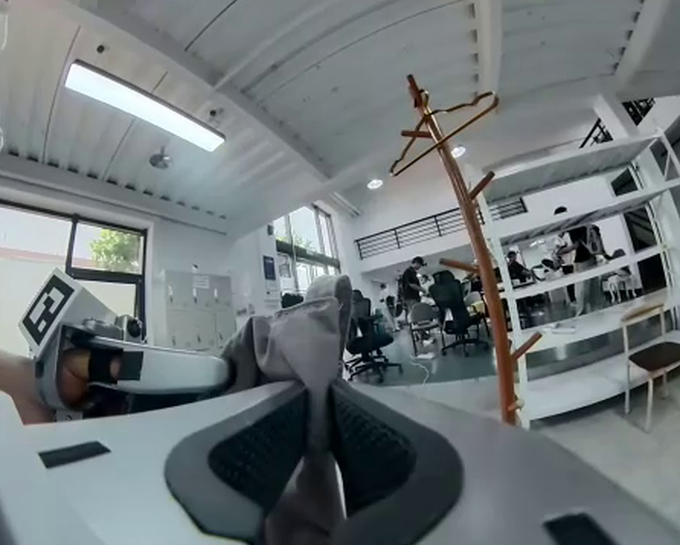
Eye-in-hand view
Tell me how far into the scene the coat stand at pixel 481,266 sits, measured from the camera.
about 0.48 metres
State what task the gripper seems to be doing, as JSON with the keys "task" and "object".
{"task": "holding or moving a piece of fabric", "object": "grey cloth item"}
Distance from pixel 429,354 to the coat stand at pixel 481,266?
about 2.93 metres
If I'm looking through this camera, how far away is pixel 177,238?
about 2.76 metres
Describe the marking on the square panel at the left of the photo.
A black and white square fiducial-style marker
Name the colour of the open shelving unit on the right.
White
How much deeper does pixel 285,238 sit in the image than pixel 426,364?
about 2.45 metres
